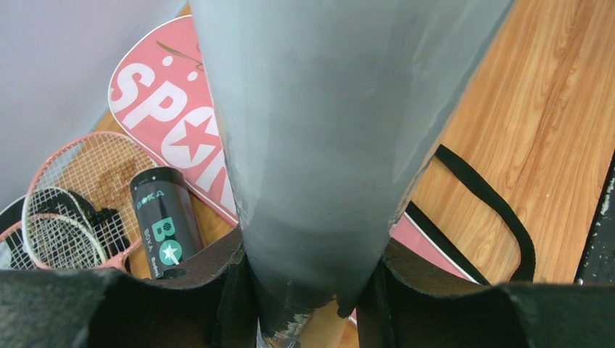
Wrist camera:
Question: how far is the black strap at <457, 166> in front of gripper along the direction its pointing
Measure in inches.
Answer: 5.8 in

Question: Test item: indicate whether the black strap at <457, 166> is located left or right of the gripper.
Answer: right

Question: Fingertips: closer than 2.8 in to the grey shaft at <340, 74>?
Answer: nope

